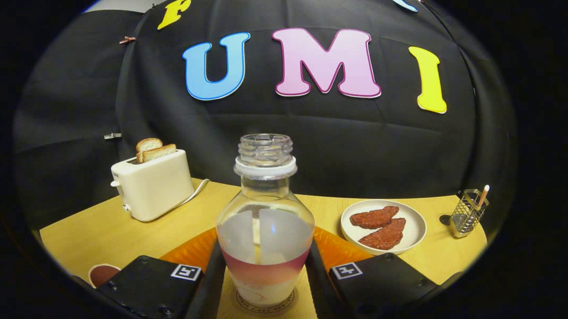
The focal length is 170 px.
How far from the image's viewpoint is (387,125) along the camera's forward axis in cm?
48.2

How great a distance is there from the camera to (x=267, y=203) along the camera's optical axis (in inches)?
3.66

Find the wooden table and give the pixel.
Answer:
[92,233]

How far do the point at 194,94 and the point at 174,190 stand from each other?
1.428 feet

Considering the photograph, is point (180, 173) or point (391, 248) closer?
point (391, 248)

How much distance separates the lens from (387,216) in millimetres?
330

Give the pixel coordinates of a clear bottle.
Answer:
(265,233)

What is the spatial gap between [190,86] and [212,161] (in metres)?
0.37

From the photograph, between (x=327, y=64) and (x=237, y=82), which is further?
(x=237, y=82)

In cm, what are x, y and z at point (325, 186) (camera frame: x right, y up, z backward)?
(14.3, -10.7, -57.7)

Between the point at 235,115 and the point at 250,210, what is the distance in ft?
1.78

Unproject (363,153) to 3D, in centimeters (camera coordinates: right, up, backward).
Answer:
(25.6, 1.9, -52.3)

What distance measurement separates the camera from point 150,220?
1.039ft

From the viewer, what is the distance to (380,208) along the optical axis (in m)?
0.37

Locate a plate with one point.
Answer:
(412, 231)

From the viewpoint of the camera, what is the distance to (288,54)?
18.77 inches

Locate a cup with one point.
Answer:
(102, 274)

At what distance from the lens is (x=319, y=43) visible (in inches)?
17.56

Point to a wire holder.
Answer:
(467, 213)

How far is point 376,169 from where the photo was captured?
52.7 centimetres

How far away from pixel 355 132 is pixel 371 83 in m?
0.19

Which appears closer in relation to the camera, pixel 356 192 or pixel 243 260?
pixel 243 260

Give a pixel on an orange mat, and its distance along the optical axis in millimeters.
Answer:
(191, 250), 89 millimeters
